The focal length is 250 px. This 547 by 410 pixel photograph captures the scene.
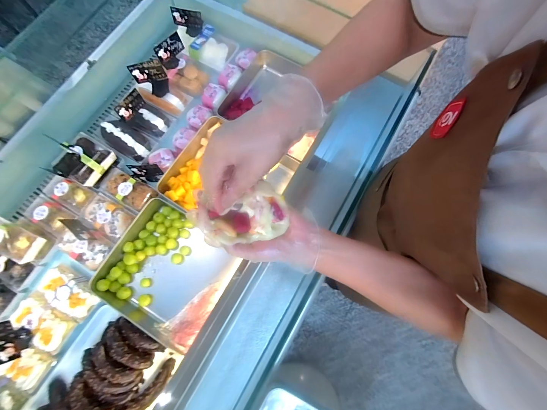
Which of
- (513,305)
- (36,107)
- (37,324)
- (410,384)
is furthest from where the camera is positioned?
(410,384)

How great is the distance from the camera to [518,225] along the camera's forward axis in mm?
176

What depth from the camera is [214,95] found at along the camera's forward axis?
0.813m

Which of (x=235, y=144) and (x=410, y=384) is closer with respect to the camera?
(x=235, y=144)

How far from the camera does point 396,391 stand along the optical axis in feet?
3.995

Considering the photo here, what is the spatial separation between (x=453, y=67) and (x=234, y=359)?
732 mm

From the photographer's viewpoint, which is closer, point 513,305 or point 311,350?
point 513,305

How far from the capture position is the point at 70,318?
0.659 meters

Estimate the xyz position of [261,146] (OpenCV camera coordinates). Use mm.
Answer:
(-12, -58, 249)

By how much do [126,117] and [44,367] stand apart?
0.687m

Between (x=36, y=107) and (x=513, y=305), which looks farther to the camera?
(x=36, y=107)

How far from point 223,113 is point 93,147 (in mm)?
391

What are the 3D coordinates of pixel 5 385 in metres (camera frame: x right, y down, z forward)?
(-0.675, 0.456, 0.628)

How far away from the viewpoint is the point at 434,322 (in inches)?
10.90

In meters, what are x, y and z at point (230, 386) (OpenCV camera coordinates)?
(-0.088, 0.370, 0.508)

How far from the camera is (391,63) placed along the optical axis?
0.313 m

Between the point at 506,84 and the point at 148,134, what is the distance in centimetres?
83.1

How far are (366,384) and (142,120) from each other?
4.971 ft

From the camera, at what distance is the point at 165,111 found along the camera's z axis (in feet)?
2.678

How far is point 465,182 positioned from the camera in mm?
213

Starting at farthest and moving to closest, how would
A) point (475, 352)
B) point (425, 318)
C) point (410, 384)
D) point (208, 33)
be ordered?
point (410, 384) > point (208, 33) > point (425, 318) > point (475, 352)

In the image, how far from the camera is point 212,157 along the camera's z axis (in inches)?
9.77

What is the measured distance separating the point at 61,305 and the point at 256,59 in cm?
92.9
